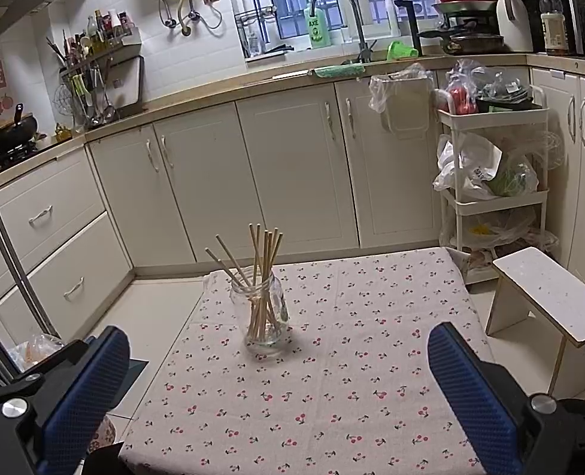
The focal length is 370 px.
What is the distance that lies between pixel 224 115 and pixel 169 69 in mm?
749

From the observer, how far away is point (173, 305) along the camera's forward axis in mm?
1532

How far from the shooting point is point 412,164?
4.212 ft

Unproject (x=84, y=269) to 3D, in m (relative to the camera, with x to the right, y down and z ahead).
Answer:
(-0.901, 0.144, 1.416)

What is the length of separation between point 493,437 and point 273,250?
48.6 centimetres

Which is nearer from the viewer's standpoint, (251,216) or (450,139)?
(450,139)

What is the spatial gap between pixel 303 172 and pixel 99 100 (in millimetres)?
1256

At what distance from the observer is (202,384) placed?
0.528 m

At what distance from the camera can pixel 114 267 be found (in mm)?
1625

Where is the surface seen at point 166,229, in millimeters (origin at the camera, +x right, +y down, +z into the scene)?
(-575, -35, 1626)

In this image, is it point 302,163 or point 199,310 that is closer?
point 199,310

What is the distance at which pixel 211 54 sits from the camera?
5.661 feet

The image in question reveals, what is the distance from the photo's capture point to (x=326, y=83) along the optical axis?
1220 mm

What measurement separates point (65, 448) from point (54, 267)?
1472 millimetres

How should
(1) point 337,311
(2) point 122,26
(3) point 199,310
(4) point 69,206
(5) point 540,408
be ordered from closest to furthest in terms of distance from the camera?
(5) point 540,408 < (1) point 337,311 < (3) point 199,310 < (4) point 69,206 < (2) point 122,26

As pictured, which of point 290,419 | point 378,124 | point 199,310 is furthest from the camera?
point 378,124

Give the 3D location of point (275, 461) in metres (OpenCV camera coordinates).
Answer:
(-0.018, 0.271, 0.387)

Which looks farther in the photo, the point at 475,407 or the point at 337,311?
the point at 337,311

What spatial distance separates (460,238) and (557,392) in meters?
0.615

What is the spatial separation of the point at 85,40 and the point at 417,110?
1782 millimetres

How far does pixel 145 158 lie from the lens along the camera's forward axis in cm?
146.2

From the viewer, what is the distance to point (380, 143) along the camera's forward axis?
1.279m

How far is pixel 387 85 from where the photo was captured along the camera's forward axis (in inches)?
42.06
